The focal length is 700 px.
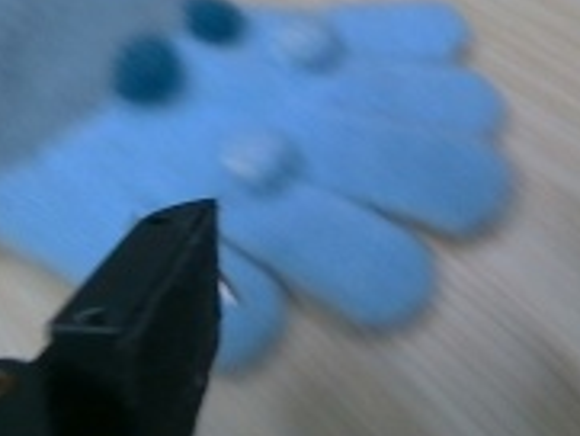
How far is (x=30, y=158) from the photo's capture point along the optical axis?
0.140 meters

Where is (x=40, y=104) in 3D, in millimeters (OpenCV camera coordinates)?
(-50, -23, 144)

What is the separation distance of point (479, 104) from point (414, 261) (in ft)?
0.126

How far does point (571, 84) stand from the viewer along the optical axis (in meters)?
0.144

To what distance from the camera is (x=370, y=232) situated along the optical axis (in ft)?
0.421

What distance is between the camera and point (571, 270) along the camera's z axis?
0.126 meters

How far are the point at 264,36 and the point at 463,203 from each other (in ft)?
0.184

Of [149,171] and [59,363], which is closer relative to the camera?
[59,363]

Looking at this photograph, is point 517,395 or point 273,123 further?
point 273,123

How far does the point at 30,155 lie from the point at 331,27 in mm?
68

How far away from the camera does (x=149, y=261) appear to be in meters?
0.077

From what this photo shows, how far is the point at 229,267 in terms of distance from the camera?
12.9 cm

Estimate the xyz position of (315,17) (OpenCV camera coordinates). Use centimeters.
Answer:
(0.6, -4.5, 15.4)

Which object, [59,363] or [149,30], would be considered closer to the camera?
[59,363]

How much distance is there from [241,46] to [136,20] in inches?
0.88

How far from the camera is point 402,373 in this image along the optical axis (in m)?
0.122

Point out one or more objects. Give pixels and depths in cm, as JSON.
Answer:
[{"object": "blue glove", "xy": [203, 133], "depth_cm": 13.8}]

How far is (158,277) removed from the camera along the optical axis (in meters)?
0.074
